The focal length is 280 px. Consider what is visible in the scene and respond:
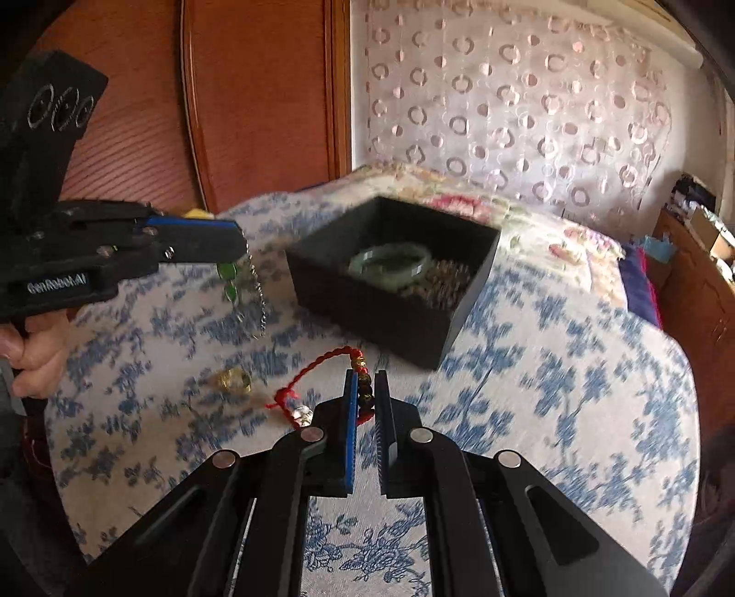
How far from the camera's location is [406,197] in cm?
114.5

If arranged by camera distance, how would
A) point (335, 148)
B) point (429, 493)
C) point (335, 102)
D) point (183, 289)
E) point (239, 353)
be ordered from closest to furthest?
point (429, 493)
point (239, 353)
point (183, 289)
point (335, 102)
point (335, 148)

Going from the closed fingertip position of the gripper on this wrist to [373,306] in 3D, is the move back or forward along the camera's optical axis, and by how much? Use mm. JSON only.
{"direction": "forward", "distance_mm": 46}

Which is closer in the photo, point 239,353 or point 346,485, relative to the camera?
point 346,485

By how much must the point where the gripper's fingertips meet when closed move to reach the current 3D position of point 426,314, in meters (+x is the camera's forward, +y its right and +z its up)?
(0.024, 0.032, 0.034)

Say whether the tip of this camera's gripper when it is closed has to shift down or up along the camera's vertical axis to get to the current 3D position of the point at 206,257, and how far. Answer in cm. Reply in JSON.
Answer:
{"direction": "up", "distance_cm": 6.1}

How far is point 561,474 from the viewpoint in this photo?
12.1cm

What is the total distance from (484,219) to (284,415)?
3.530ft

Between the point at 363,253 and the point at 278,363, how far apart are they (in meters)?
0.13

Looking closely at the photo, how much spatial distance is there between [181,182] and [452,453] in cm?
100.6

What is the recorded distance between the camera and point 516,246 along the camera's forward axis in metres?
0.86

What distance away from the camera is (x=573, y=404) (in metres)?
0.15

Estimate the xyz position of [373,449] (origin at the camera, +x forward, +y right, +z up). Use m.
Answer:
(0.147, 0.004, -0.079)

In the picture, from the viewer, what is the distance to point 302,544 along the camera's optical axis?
1.82 inches

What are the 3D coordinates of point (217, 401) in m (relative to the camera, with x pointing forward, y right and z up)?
(0.168, -0.103, -0.063)

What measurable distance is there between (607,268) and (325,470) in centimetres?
120.4

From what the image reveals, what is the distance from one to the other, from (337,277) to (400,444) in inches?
4.77

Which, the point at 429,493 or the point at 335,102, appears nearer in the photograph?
the point at 429,493

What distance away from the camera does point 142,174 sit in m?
0.57

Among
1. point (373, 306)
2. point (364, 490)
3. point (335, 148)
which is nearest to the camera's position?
point (364, 490)

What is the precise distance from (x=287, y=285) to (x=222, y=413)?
0.13 metres

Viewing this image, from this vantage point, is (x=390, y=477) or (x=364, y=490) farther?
(x=364, y=490)

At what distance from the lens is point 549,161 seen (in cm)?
141.5

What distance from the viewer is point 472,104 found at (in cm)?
145.1

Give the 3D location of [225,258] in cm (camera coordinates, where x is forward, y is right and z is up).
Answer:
(12.2, -6.8, 2.5)

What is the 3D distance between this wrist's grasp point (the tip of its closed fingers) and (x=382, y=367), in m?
0.06

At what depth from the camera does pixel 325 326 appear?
218mm
